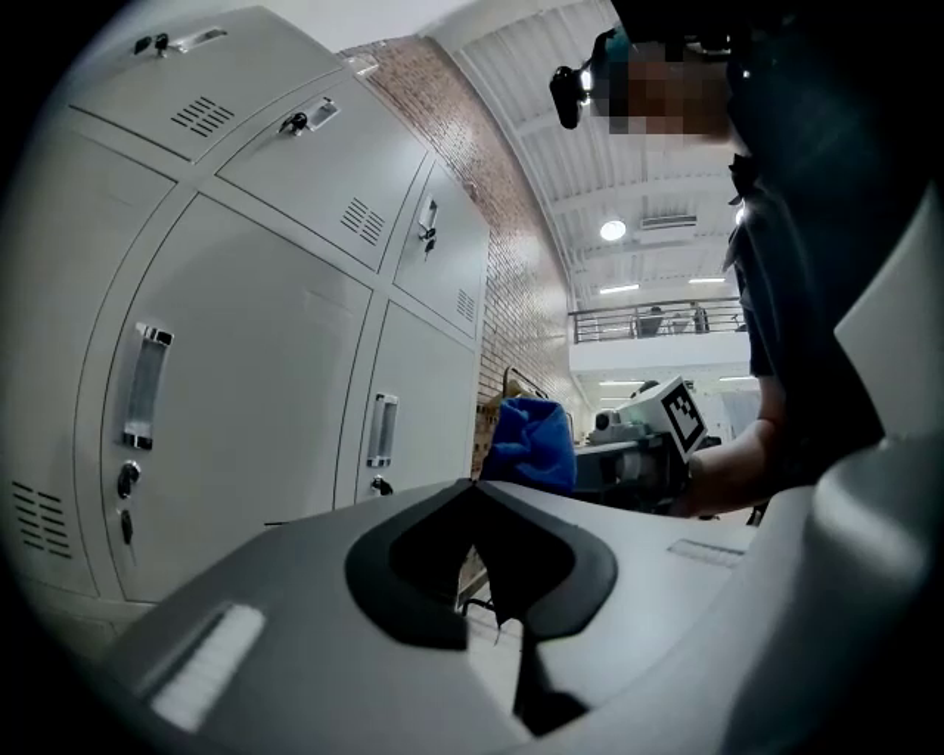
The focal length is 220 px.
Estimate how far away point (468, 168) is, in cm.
152.3
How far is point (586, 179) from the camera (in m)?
3.128
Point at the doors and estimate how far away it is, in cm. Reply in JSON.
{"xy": [266, 354], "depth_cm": 18.5}
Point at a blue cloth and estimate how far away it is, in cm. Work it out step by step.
Pixel: (531, 443)
Edges: (493, 435), (574, 450)
Span in the image = sqrt((574 - 493)^2 + (450 - 435)^2) = 82 px
True span: about 5.5 cm
Depth = focal length * true span / span in the image = 220 * 5.5 / 82 = 14.8 cm
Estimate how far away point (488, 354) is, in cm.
159.2
